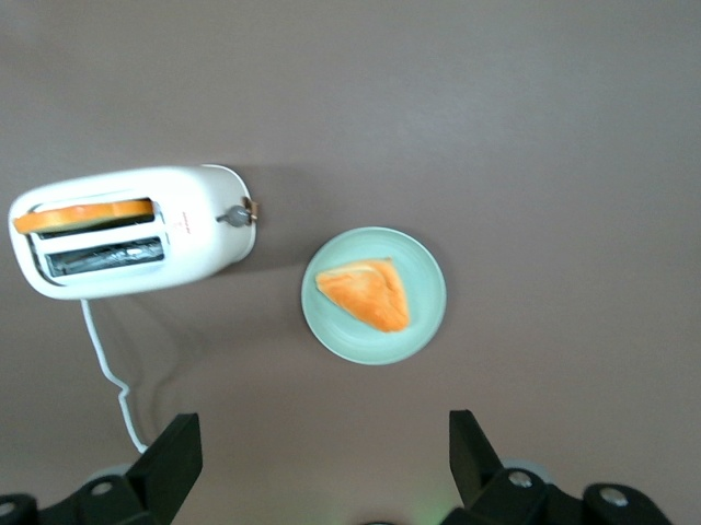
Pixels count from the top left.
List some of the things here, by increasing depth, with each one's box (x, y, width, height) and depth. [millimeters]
1. toasted bread slice: [13, 199, 141, 35], 384 mm
2. white toaster: [9, 165, 248, 135], 436 mm
3. toasted bread slice: [315, 258, 95, 74], 565 mm
4. light green plate: [301, 228, 146, 137], 618 mm

